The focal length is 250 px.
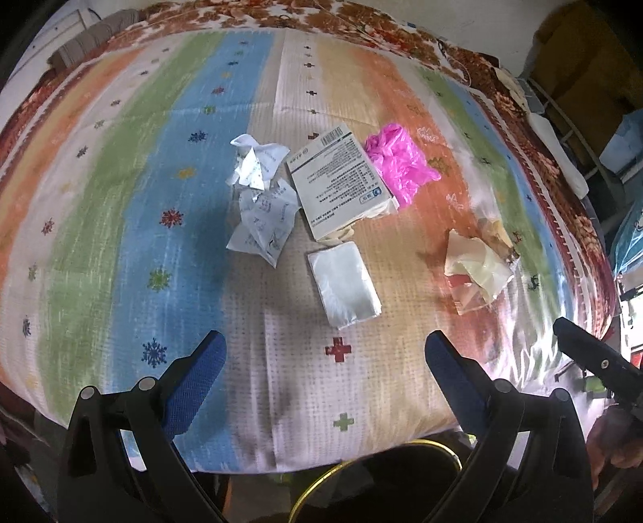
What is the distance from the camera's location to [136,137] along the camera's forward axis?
0.701ft

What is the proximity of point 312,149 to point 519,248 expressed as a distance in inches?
13.89

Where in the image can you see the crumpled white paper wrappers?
(261, 201)

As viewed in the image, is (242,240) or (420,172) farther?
(420,172)

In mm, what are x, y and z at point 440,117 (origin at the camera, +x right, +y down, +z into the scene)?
(236, -304, 398)

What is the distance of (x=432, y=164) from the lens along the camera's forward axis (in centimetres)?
31.9

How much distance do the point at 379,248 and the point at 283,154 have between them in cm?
12.5

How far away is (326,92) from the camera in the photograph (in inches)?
12.61

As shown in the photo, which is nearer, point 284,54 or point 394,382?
point 394,382

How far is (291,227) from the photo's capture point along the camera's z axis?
8.41 inches

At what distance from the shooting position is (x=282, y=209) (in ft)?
0.693

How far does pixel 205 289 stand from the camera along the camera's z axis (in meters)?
0.179

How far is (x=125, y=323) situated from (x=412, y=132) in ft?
1.446

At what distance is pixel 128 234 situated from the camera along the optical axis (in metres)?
0.176

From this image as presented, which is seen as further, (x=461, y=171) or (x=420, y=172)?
(x=461, y=171)

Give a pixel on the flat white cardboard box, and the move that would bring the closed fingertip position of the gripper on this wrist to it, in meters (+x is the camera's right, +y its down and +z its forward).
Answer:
(342, 181), offset (0.014, -0.104, 0.065)

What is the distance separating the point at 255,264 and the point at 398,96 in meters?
0.423

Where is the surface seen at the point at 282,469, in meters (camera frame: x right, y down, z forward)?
(-0.037, 0.177, 0.158)

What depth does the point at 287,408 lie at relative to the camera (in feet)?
0.523
